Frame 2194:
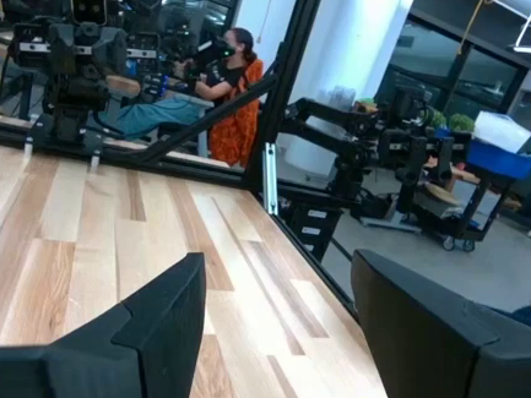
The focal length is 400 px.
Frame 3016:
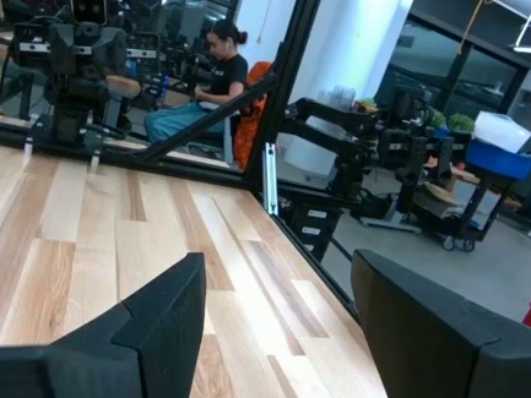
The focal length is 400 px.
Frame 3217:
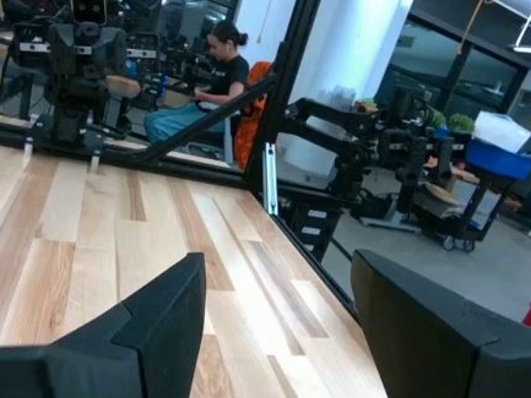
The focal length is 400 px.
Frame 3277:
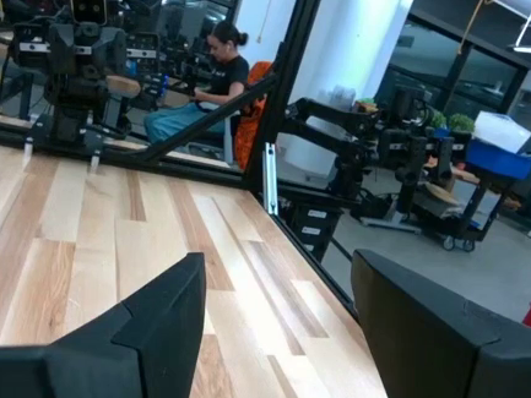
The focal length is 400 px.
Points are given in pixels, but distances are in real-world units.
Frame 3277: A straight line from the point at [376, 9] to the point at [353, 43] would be 33 cm long.
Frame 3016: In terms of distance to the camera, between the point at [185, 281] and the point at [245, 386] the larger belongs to the point at [245, 386].
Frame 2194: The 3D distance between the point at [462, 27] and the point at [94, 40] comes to 492 cm.
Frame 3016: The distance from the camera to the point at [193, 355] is 9 cm.
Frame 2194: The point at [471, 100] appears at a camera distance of 467 cm.
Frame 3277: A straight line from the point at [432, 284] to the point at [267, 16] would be 444 cm long.
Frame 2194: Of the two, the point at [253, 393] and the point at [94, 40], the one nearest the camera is the point at [253, 393].
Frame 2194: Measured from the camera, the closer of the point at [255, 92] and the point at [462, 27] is the point at [255, 92].
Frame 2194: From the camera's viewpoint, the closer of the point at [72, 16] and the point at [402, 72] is the point at [72, 16].
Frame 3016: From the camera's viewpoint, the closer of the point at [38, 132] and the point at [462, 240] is the point at [38, 132].
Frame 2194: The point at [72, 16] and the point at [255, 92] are 35 cm apart.
